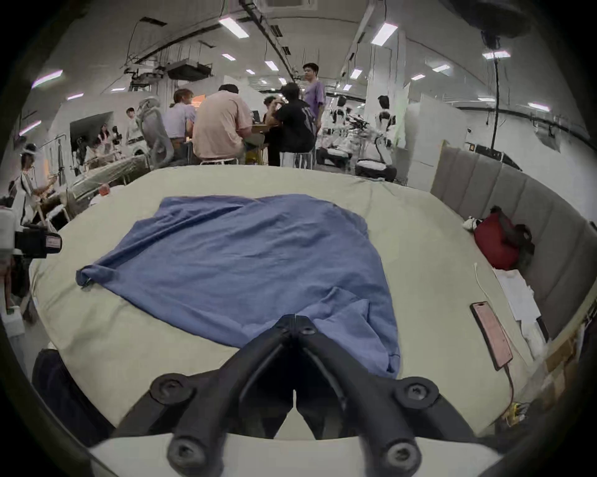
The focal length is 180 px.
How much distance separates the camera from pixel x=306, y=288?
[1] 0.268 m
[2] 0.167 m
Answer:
1
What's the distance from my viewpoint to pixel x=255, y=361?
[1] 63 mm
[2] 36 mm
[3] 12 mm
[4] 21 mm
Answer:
1
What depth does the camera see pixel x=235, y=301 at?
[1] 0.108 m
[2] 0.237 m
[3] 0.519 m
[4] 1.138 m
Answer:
2
